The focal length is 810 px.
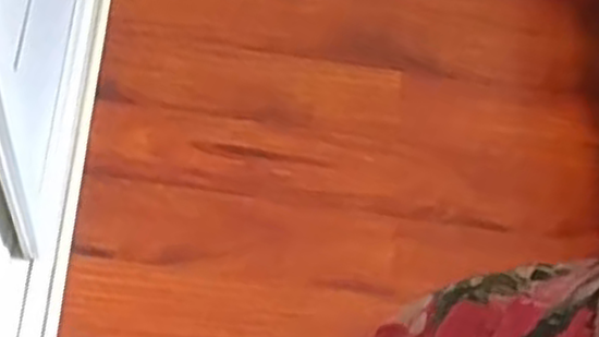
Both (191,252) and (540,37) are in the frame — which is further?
(540,37)

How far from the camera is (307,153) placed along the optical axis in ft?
4.82

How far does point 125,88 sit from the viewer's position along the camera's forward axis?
1435 millimetres

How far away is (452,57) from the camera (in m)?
1.64

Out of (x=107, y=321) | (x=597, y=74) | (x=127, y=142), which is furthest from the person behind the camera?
(x=597, y=74)

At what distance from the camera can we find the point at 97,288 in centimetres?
128.4

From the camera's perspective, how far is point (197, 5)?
1551 mm

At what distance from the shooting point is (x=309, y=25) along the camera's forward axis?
159.7 centimetres

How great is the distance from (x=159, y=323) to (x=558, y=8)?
38.10 inches

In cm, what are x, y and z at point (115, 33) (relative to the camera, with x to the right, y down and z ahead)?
(-34.0, -25.1, 147.9)

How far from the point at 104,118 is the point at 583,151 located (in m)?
0.85

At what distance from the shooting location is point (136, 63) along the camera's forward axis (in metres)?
1.46

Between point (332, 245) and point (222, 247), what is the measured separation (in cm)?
18.7

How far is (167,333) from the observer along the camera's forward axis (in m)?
1.27

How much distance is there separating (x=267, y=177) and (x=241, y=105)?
0.14 m

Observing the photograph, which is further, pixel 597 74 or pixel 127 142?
pixel 597 74

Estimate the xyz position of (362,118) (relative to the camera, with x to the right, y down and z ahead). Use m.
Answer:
(0.106, -0.088, 1.509)

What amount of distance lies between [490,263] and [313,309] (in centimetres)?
32.2

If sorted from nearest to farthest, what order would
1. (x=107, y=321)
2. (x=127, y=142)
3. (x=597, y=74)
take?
(x=107, y=321) < (x=127, y=142) < (x=597, y=74)

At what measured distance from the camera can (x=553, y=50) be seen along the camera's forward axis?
1.62 m

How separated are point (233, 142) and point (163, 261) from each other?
0.837 ft

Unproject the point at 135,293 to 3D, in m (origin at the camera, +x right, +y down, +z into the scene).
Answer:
(-0.269, 0.206, 1.298)

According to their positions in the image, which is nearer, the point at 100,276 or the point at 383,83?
the point at 100,276
